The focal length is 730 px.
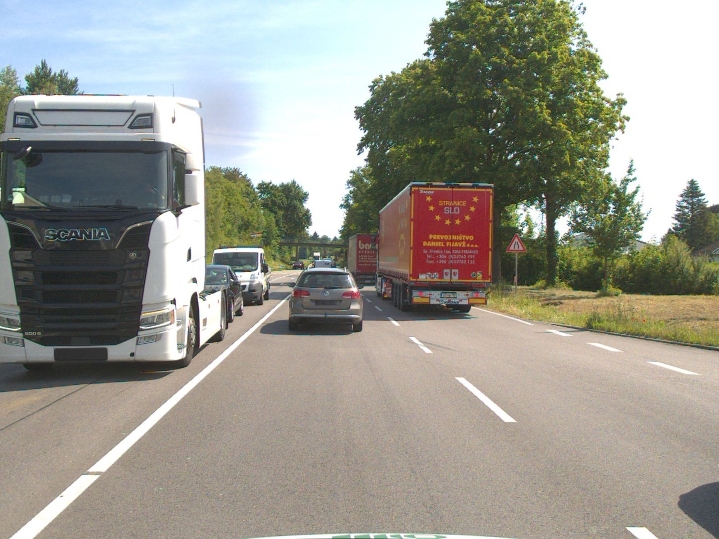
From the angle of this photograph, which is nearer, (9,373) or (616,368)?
(9,373)

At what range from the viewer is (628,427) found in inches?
283

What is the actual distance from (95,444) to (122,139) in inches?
183

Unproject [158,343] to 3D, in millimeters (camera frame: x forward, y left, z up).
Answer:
(9590, 2664, -938)

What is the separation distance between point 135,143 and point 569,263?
46.6m

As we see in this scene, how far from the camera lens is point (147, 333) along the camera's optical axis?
9.53 meters

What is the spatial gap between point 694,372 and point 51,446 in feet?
30.9

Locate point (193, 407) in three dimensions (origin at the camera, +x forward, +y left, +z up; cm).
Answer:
(785, 180, -143)

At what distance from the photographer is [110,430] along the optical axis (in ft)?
21.8

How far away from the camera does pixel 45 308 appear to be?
371 inches

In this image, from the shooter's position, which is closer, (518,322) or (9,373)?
(9,373)

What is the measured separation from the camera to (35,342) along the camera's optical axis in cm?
945

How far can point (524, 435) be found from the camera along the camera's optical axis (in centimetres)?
686

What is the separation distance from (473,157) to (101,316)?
1193 inches

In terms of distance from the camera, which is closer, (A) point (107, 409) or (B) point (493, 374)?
(A) point (107, 409)

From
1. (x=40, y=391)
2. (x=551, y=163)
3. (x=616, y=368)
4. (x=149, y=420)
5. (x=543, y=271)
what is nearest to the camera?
(x=149, y=420)

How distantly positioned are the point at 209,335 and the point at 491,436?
21.7 ft

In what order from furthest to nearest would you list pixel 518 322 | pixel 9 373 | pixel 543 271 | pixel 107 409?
1. pixel 543 271
2. pixel 518 322
3. pixel 9 373
4. pixel 107 409

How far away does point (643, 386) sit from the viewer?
9859 mm

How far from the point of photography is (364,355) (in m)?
12.7

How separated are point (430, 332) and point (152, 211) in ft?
30.7

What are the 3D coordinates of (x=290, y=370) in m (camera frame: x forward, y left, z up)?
(10.71, 1.03, -1.42)

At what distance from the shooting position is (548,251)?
48.3m
